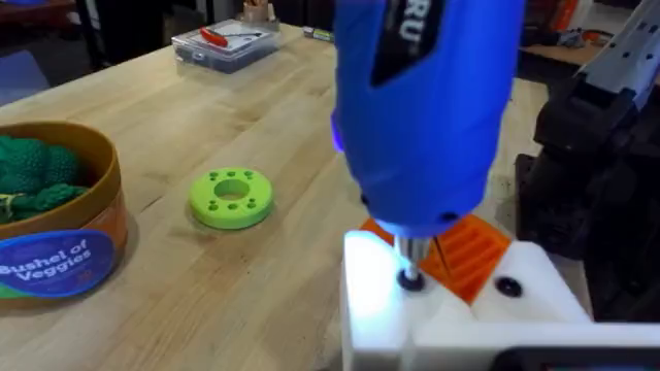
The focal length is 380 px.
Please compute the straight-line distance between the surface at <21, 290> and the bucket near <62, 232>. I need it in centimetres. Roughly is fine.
That's roughly 6 cm.

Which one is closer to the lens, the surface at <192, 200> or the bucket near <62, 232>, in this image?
The bucket near <62, 232> is nearer.

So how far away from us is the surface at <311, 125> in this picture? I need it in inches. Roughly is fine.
That's 23 in.

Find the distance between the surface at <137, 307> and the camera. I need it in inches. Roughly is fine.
Depth: 12 in.

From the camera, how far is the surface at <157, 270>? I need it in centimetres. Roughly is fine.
Around 34 cm.

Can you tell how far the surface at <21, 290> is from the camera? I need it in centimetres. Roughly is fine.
Maybe 27 cm.

